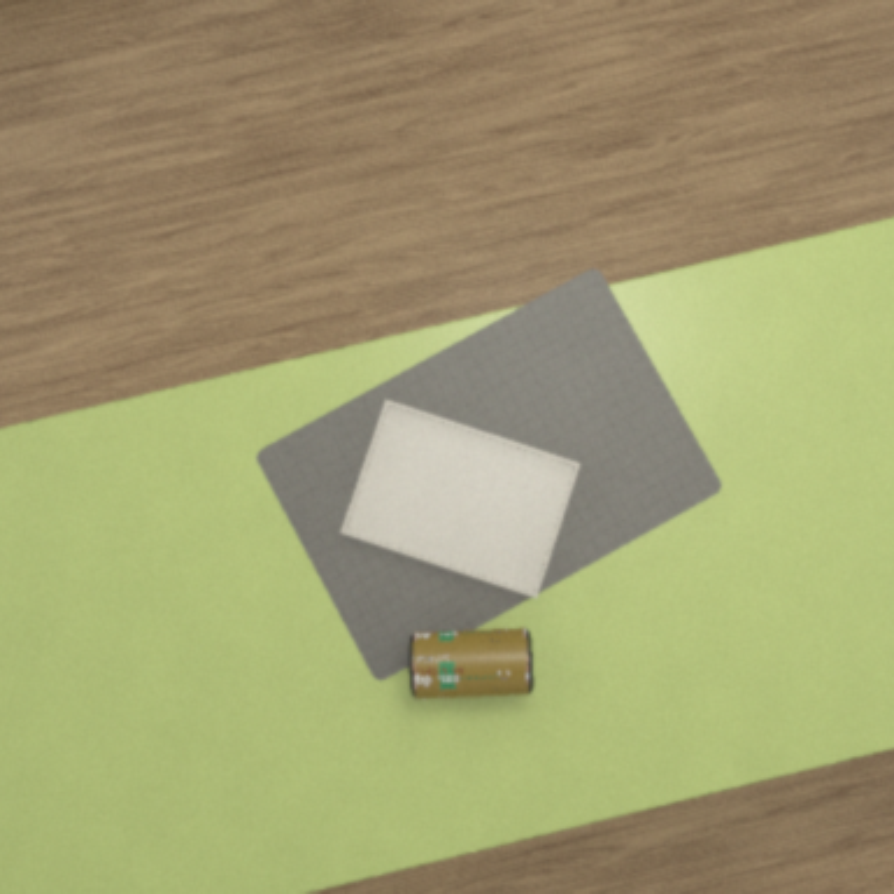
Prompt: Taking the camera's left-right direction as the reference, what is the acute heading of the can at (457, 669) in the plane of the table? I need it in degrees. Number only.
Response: 2

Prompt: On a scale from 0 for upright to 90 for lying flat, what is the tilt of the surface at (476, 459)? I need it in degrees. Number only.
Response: 90

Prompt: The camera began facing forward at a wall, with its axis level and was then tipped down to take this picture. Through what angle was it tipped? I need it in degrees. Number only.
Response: 85

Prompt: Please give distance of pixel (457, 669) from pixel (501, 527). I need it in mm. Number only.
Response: 158

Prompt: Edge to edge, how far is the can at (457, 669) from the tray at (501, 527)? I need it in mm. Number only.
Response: 34

